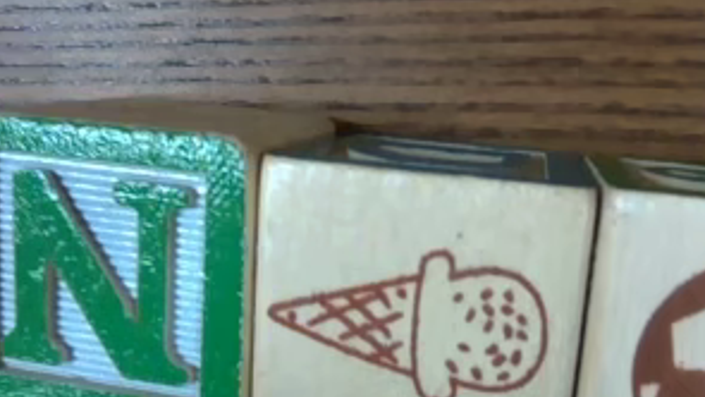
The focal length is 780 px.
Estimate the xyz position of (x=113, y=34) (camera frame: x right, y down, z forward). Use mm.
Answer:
(-31, -21, 105)

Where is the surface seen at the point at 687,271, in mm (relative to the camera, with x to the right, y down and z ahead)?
(28, 6, 62)

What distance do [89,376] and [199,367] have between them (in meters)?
0.012

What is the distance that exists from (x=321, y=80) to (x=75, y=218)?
1.43 inches

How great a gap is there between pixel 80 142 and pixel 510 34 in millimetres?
50

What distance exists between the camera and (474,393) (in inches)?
2.71

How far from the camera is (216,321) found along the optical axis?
7.4cm

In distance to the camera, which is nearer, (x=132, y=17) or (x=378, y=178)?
(x=378, y=178)

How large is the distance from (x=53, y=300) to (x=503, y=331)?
4.4 centimetres

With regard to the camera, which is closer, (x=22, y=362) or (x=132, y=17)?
(x=22, y=362)

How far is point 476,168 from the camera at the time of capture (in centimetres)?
7.3

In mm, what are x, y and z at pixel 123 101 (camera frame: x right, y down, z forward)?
(-29, -12, 103)

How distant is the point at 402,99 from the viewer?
9.6cm

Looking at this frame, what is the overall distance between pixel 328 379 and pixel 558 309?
0.022m

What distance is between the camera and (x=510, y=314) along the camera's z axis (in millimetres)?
67

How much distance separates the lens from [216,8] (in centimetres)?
10.1

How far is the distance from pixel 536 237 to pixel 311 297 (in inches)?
0.83

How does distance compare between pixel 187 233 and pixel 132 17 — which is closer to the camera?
pixel 187 233

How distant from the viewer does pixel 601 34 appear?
0.089 m

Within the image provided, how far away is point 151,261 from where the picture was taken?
7.4 centimetres

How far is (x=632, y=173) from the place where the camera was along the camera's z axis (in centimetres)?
7.7
